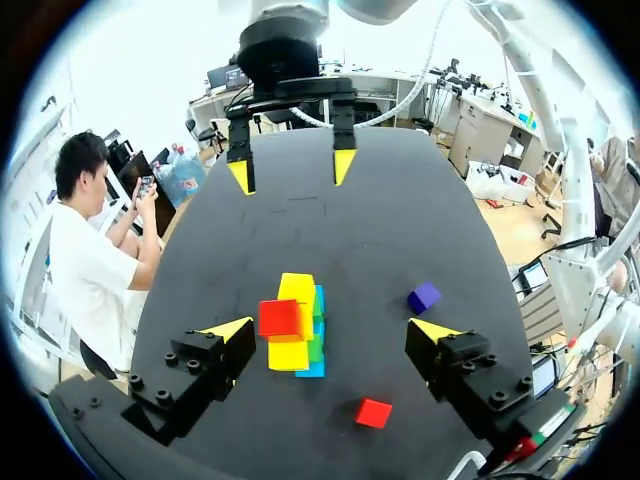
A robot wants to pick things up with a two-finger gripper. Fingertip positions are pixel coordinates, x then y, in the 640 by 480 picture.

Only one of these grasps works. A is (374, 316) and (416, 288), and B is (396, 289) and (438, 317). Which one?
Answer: B

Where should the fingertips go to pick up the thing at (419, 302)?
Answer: [[404, 282], [436, 319]]

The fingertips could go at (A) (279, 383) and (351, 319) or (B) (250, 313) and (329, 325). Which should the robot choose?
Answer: B

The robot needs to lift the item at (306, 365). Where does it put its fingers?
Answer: [[249, 310], [332, 324]]

